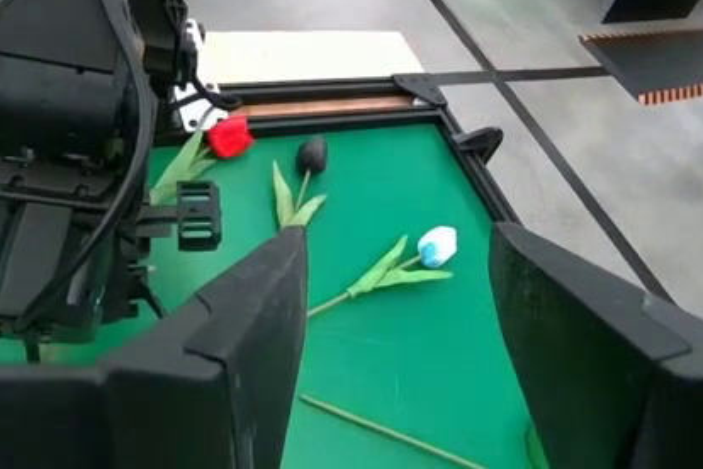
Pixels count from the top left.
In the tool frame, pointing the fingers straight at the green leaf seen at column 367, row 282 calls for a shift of 0.017 meters to the right and 0.244 meters down.
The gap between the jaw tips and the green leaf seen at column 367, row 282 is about 0.435 meters.
